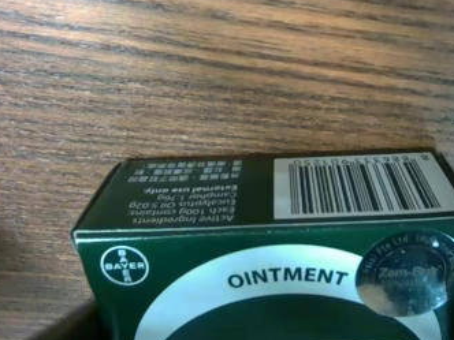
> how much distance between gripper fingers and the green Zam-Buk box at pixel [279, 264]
Close to 3.0 cm.
